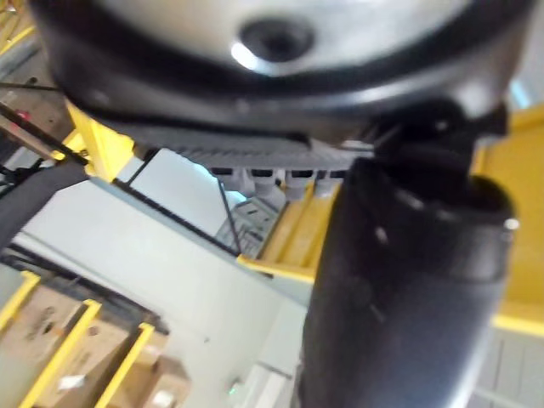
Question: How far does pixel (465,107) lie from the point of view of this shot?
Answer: 47 mm

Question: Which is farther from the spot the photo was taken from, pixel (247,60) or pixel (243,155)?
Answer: pixel (243,155)

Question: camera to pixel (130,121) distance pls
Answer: 54 mm

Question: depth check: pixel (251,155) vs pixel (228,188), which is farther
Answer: pixel (228,188)

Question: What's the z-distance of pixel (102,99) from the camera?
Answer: 50 mm

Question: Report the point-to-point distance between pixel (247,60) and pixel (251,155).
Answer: 24 mm

